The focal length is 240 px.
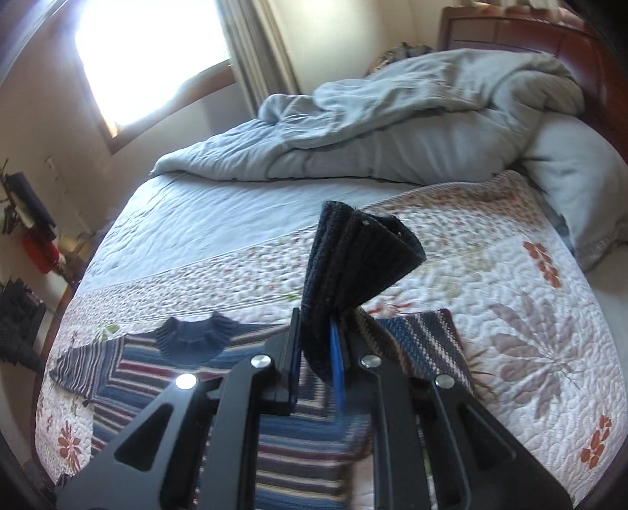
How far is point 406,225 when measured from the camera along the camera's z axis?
0.395m

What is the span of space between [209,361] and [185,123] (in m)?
1.848

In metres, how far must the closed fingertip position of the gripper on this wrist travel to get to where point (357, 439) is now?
0.163

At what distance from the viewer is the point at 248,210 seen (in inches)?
25.07

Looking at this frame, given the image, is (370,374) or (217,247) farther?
(217,247)

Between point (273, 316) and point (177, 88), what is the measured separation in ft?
6.333

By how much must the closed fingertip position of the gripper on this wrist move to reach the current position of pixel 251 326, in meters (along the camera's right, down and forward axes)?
(-0.100, 0.070, 0.222)

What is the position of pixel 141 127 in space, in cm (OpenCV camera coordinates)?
(-144.7, -108.3, 139.2)

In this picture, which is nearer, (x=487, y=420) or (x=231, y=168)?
(x=487, y=420)

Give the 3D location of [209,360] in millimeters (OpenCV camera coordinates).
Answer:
(-165, 160, 326)

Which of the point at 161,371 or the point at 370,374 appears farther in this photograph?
the point at 161,371

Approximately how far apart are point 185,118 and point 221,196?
1284mm

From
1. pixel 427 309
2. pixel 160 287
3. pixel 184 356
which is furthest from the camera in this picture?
pixel 160 287

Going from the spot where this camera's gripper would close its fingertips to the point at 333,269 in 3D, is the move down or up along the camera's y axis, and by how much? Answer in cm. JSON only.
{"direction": "up", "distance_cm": 3.1}

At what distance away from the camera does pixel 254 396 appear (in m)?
0.061

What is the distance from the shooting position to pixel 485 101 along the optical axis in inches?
13.35

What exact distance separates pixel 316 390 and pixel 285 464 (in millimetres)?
100

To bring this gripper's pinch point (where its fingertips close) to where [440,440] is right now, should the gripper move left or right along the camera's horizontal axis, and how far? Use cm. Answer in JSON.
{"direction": "right", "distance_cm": 3.4}

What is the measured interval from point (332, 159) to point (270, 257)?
0.283 metres

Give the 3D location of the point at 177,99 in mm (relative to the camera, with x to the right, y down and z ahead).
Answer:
(-1057, -1215, 1324)

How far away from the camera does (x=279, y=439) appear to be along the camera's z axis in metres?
0.217

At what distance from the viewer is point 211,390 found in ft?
0.220

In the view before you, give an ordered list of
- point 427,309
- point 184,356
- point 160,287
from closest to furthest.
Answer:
point 427,309
point 184,356
point 160,287

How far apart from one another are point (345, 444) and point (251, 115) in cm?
171.6

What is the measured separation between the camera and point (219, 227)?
62.8 centimetres

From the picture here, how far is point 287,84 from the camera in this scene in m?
1.229

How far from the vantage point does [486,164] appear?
1.063ft
